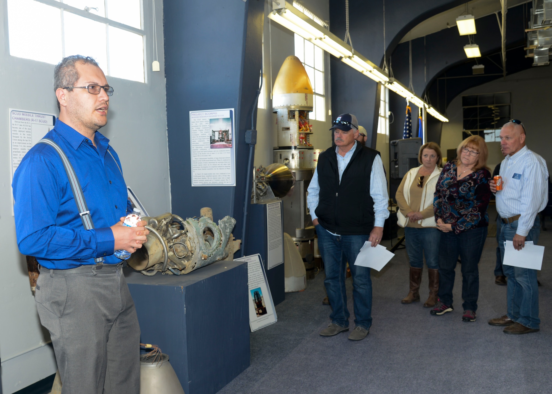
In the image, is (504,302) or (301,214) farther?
(301,214)

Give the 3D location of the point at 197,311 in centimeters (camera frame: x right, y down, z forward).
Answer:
(-47, 68, 268)

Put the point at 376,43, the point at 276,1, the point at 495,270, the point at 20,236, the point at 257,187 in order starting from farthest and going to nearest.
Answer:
the point at 376,43
the point at 495,270
the point at 257,187
the point at 276,1
the point at 20,236

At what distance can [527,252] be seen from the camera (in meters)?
3.54

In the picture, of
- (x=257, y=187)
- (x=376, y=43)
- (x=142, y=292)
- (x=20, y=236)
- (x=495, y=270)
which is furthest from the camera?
(x=376, y=43)

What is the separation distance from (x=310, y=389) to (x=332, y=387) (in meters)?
0.14

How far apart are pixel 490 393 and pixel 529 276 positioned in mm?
1256

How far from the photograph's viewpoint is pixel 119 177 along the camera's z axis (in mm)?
2033

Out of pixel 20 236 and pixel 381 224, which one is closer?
pixel 20 236

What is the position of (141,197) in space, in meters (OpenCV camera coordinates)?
(-1.10, 0.00, 3.69)

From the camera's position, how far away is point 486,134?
63.5 feet

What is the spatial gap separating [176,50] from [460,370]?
3358mm

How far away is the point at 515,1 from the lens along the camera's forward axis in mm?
10922

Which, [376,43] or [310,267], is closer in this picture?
[310,267]

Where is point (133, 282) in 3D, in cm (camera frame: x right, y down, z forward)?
(-87, 52, 276)

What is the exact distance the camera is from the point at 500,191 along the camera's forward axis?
3709 mm

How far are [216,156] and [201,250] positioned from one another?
123 centimetres

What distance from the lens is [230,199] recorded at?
3.87m

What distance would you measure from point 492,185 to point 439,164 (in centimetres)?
99

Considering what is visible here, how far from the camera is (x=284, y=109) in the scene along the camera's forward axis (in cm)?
555

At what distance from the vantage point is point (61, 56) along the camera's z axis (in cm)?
306

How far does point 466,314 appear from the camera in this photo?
407 centimetres

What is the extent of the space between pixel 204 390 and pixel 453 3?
7.76 metres
